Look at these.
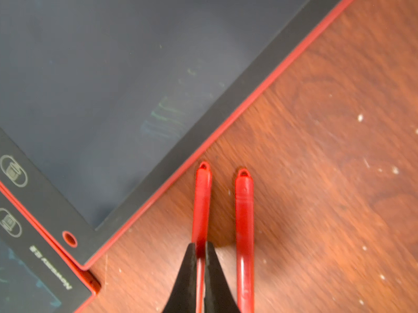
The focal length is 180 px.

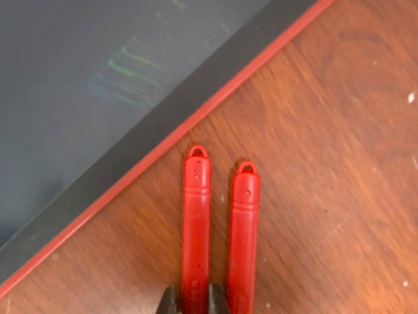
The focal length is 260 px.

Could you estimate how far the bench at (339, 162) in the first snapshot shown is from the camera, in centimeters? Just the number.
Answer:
8.4
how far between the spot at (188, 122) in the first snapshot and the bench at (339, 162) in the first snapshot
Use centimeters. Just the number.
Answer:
7.4
